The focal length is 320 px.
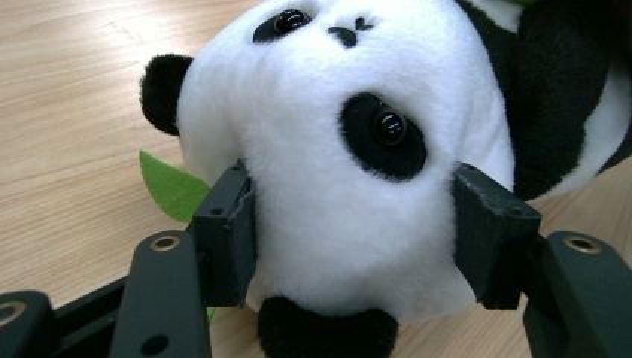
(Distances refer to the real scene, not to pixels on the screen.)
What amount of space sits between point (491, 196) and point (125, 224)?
0.488ft

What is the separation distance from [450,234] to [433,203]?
1.0cm

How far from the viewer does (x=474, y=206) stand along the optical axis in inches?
3.01

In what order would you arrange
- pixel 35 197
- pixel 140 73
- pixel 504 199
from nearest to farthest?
pixel 504 199
pixel 35 197
pixel 140 73

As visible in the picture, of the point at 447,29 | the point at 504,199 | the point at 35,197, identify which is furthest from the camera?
the point at 35,197

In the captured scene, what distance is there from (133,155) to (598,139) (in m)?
0.208

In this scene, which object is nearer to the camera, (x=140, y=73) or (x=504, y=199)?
(x=504, y=199)

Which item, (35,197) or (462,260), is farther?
(35,197)

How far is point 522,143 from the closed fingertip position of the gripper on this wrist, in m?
0.064

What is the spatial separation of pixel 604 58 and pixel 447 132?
0.076 metres

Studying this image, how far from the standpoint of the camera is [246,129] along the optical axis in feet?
0.300

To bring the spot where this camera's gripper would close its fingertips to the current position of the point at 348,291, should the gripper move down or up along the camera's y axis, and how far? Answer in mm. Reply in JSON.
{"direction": "down", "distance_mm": 27}

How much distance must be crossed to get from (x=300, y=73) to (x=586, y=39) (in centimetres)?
10.0

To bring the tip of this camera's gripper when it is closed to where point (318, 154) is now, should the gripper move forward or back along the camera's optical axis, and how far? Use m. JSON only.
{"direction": "back", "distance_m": 0.025}

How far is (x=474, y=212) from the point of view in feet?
0.251

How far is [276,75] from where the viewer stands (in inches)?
3.80

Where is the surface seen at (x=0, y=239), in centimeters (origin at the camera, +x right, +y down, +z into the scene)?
(-13.2, 2.5, 13.5)

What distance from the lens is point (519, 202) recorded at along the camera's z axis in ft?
0.235

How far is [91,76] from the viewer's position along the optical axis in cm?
19.8

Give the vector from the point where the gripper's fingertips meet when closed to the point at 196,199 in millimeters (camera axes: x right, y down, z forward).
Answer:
(-59, 6, 22)

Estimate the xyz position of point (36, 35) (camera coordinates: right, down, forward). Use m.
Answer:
(-0.183, -0.095, 0.211)

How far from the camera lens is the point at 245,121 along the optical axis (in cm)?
9.3

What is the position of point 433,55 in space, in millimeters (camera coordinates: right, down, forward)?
(35, -37, 96)

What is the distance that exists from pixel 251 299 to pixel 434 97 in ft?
0.253

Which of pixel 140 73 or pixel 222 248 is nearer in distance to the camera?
pixel 222 248

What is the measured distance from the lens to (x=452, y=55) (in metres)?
0.097

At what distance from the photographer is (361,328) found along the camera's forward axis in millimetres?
81
